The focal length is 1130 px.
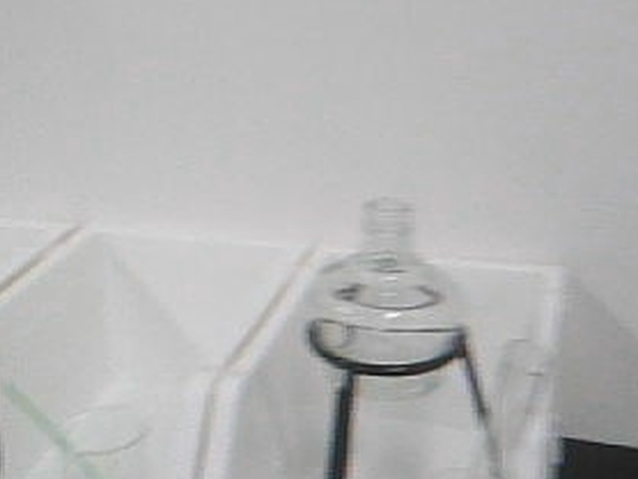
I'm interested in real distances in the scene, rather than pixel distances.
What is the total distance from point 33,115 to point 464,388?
33.0 cm

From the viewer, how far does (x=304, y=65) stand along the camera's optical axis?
0.69 metres

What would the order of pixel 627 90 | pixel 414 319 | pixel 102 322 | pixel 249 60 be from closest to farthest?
pixel 414 319, pixel 627 90, pixel 249 60, pixel 102 322

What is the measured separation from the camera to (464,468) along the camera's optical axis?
26.39 inches

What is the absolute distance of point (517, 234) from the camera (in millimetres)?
693

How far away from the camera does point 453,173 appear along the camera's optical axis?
0.69 meters

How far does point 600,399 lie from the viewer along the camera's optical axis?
28.20 inches

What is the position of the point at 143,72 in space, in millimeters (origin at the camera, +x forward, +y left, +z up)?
(720, 112, 107)

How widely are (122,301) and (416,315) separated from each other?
0.872 feet

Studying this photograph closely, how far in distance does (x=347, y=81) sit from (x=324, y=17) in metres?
0.04

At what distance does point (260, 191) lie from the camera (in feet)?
2.39

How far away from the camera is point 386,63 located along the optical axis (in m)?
0.68

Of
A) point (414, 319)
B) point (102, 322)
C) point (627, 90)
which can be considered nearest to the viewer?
point (414, 319)

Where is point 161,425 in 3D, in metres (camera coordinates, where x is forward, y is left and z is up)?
(0.727, 0.097, -0.114)

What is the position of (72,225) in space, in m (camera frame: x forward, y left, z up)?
(0.765, 0.164, 0.010)

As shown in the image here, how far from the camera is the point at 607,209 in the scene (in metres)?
0.67

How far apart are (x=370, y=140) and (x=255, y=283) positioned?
0.12m

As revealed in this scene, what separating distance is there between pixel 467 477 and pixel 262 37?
28.5 centimetres

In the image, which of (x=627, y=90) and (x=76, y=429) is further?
(x=76, y=429)

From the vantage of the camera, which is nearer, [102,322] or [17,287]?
[17,287]

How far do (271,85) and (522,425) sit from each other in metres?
0.27

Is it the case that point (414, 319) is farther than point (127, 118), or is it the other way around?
point (127, 118)

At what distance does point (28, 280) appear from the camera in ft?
2.24
